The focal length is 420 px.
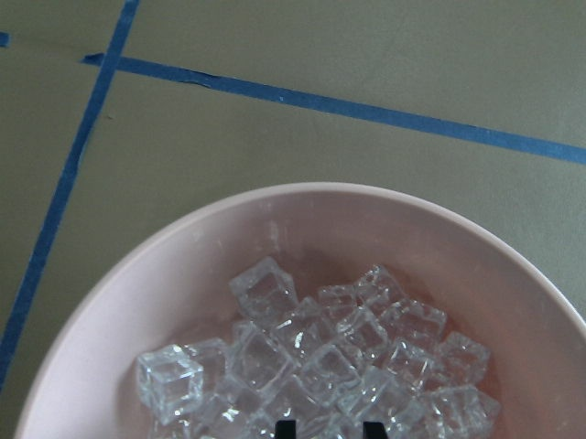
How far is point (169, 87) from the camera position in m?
0.268

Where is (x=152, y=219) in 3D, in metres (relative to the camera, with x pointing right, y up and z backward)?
(-0.084, -0.001, -0.250)

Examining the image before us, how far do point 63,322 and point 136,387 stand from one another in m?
0.082

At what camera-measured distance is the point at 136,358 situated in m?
0.182

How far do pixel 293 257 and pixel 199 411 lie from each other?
79 millimetres

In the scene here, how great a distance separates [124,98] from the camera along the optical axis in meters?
0.267

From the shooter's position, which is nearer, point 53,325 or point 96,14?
point 53,325

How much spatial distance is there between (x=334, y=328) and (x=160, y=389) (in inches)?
3.16

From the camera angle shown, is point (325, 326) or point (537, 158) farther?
point (537, 158)

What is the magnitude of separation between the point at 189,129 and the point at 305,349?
15.2 cm

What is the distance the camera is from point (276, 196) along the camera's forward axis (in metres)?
0.151

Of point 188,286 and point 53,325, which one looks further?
point 53,325

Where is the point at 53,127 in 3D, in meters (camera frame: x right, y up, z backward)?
(-0.150, 0.057, -0.264)

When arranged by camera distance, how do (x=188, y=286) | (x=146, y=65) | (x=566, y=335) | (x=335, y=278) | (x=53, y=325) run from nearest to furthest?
(x=566, y=335)
(x=188, y=286)
(x=335, y=278)
(x=53, y=325)
(x=146, y=65)

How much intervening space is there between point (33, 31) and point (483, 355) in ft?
1.076

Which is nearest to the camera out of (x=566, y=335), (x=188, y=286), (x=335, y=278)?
(x=566, y=335)

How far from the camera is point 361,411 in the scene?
0.590ft

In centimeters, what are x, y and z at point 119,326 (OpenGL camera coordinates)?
(-6.6, -4.1, -16.1)

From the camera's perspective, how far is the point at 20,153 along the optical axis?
0.855 ft

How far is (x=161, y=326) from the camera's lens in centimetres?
18.6

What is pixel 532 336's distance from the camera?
0.159m

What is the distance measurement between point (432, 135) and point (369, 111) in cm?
4.1

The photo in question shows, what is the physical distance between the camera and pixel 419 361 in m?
0.188
